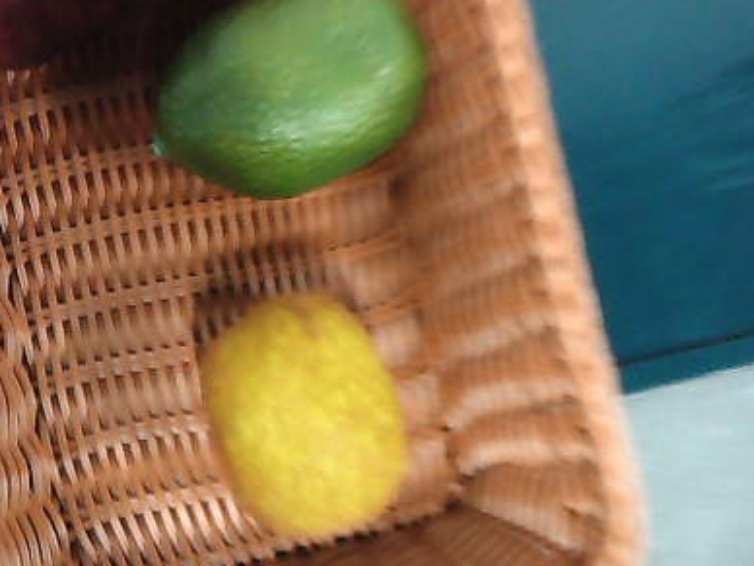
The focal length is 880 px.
Q1. For a 8.7 centimetres opening, is the yellowish fruit narrow enough? (yes/no)
A1. yes

Q2. distance between the green fruit seen at (292, 84) and the yellowish fruit seen at (304, 417)? A rough figure will do. Say it as you would aloud.
A2. nine centimetres

